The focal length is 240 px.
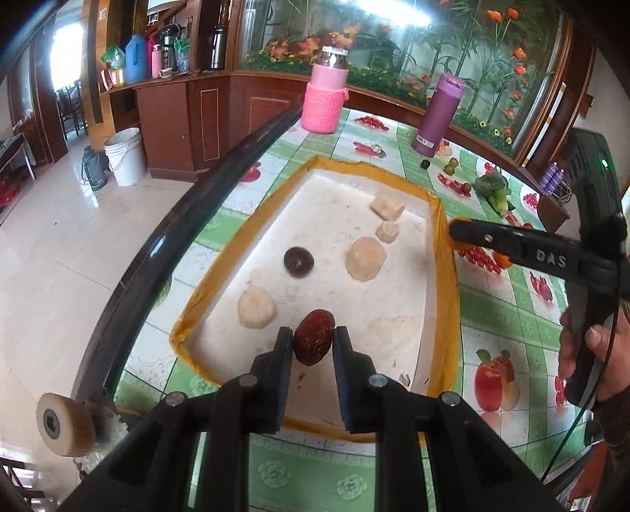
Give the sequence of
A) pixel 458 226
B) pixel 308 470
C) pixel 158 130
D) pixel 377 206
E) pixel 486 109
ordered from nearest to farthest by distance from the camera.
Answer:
pixel 308 470 < pixel 458 226 < pixel 377 206 < pixel 486 109 < pixel 158 130

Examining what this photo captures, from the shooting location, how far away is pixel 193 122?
1.078 m

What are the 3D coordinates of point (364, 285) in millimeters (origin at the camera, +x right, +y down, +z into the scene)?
(52, 14, 229)

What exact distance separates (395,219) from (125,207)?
163.4cm

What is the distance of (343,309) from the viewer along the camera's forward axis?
0.689ft

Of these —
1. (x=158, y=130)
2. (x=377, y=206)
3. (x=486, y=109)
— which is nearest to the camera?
(x=377, y=206)

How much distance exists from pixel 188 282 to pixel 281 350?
0.142 meters

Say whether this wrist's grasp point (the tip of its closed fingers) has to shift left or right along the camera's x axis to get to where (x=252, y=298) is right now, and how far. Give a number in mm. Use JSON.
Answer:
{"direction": "left", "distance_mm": 45}

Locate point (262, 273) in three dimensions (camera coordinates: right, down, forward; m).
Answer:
(-0.044, 0.002, 0.215)

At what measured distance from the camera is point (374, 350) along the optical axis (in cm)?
19.0

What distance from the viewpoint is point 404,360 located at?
18.7cm

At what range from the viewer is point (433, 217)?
287mm

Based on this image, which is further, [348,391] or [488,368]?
[488,368]

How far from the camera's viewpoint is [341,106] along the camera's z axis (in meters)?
0.392

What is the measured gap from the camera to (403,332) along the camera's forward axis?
0.671 feet

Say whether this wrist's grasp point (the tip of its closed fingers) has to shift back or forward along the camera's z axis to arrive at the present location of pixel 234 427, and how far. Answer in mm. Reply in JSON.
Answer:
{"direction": "back", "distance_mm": 77}

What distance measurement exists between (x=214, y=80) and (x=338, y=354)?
1.460 metres

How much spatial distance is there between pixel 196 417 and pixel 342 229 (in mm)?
239

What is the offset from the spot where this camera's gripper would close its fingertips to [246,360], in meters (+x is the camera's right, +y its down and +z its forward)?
(-0.048, 0.031, 0.037)

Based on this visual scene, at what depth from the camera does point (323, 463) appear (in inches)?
5.22

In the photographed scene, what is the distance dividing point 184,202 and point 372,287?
0.240 metres

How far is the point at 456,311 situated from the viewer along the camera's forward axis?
171mm

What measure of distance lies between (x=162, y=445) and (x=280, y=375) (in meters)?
0.049

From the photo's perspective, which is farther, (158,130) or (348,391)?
(158,130)

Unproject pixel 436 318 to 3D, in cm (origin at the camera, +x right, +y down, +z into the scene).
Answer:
(11.3, 4.3, 19.4)

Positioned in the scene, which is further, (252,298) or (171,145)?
(171,145)

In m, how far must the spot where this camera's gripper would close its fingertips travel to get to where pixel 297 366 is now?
0.056
